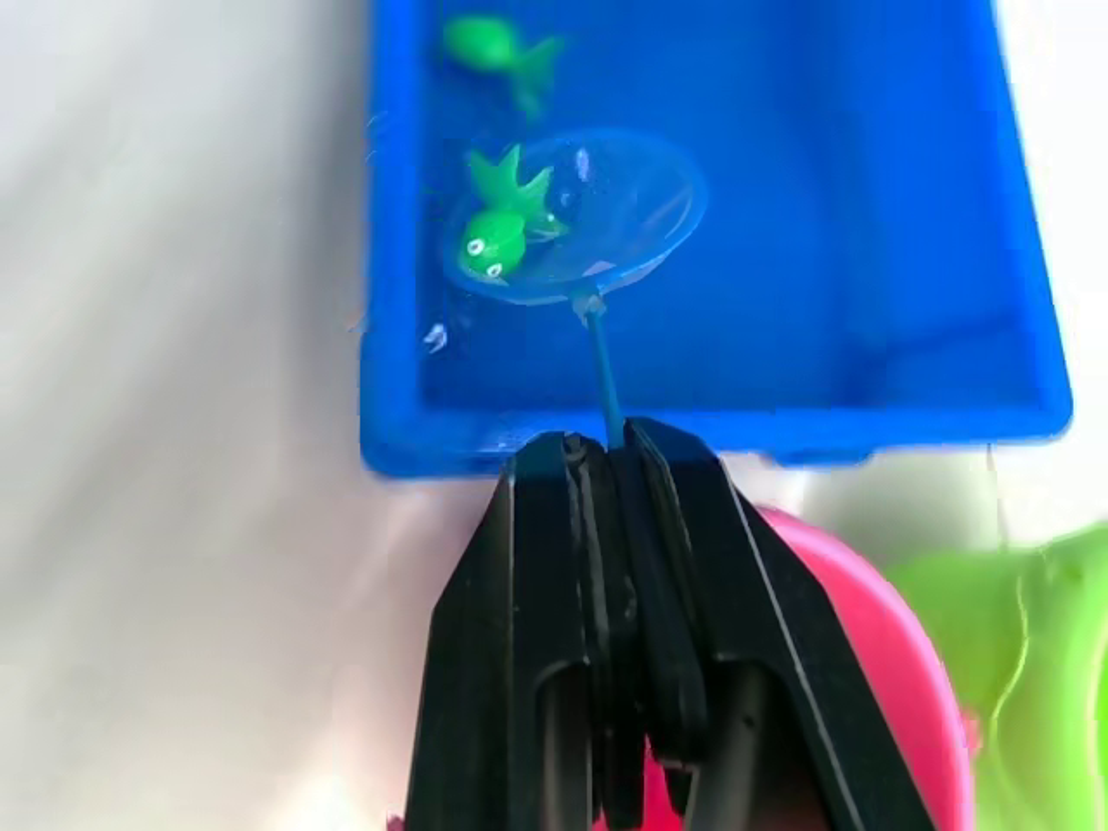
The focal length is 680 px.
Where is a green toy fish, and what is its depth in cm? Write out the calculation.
Pixel: (478, 42)
Opposite edges: (443, 42), (551, 80)
Span in pixels = √((551 - 443)² + (80 - 42)²) = 114 px
Actual span ≈ 3.9 cm
Distance = focal length × actual span / span in pixels = 680 × 3.9 / 114 = 23.3 cm
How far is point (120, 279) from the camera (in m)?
0.211
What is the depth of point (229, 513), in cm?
20.6
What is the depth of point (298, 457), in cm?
21.4
